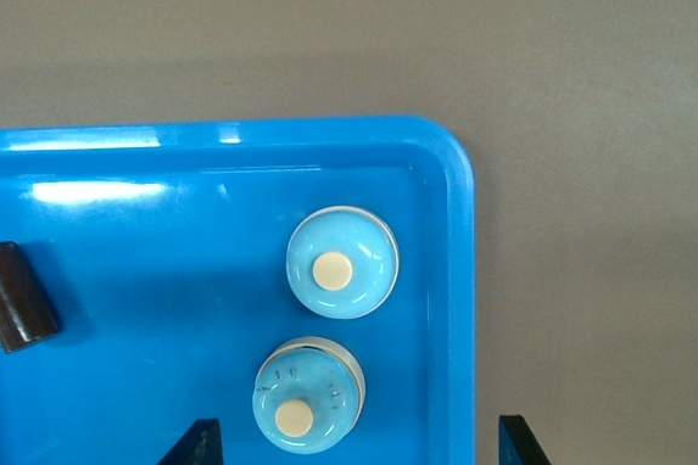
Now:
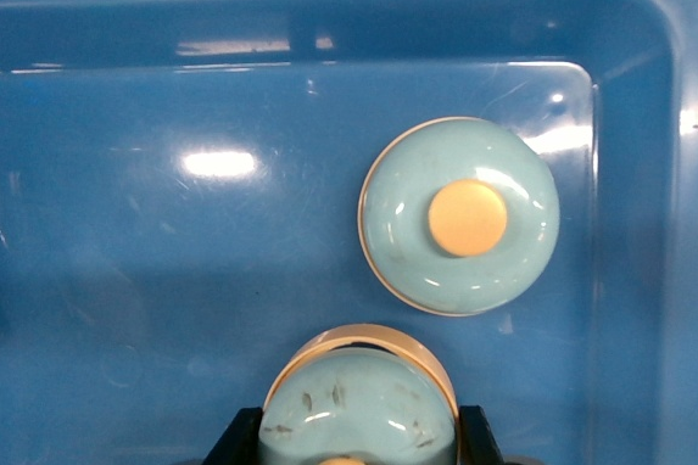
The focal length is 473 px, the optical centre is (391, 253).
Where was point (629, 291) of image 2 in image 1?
[438, 300]
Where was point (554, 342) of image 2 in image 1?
[407, 329]
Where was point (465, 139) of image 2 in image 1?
[335, 224]
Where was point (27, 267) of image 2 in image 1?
[91, 295]
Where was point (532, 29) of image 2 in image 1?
[377, 154]
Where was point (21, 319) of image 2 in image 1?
[89, 326]
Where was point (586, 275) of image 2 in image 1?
[423, 290]
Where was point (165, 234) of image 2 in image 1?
[173, 273]
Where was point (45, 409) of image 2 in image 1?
[107, 380]
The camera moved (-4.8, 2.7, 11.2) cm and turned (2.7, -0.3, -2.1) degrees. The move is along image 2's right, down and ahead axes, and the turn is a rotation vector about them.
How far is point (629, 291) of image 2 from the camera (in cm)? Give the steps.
Match in image 1: (438, 300)
Lens distortion: small
Without the rotation = (438, 300) rotated by (-2.7, 0.3, 2.1) degrees = (439, 324)
Parallax in x = 439 - 629 = -190 px
Pixels from centre = 439 - 391 = 48 px
Depth = (focal length × move right - pixels from centre × move ahead) / parallax = (473 × (-4.8) - 48 × 11.2) / (-190) = (-2270.4 - 537.6) / (-190) = -2808 / (-190) = 14.8 cm
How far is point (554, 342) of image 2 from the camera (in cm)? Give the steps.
Match in image 1: (407, 329)
Lens distortion: small
Without the rotation = (407, 329) rotated by (-2.7, 0.3, 2.1) degrees = (406, 353)
Parallax in x = 406 - 554 = -148 px
Pixels from centre = 406 - 391 = 15 px
Depth = (focal length × move right - pixels from centre × move ahead) / parallax = (473 × (-4.8) - 15 × 11.2) / (-148) = (-2270.4 - 168) / (-148) = -2438.4 / (-148) = 16.5 cm
